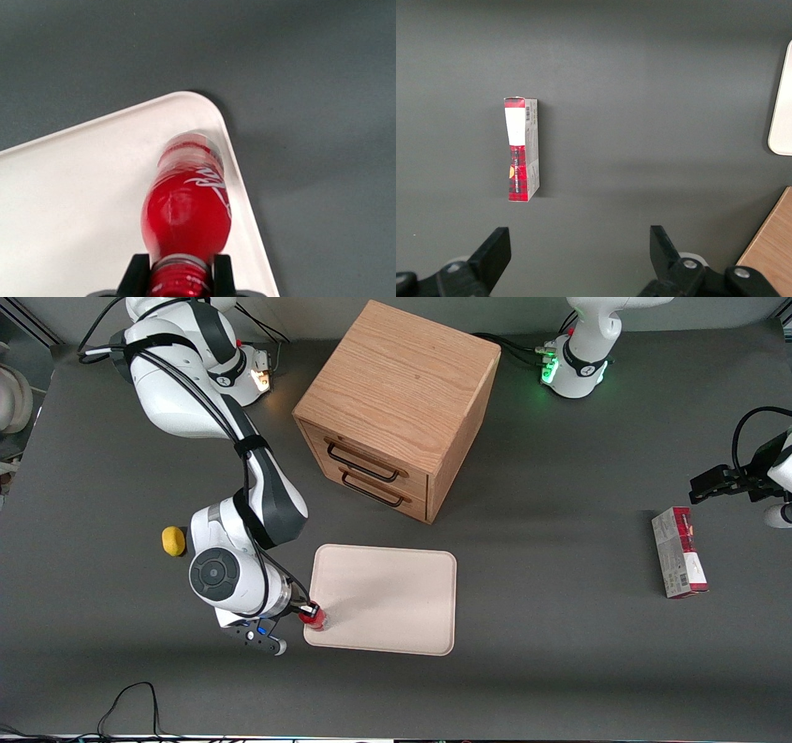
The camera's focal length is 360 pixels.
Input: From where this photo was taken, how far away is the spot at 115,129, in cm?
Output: 30.9 centimetres
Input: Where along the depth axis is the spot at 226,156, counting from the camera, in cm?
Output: 30.8 centimetres
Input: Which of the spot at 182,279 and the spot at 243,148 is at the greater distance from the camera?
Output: the spot at 243,148
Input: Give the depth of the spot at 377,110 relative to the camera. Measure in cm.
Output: 29.9 centimetres
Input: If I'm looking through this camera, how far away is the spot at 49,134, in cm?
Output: 31.3 centimetres
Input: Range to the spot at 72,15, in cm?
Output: 29.4 centimetres
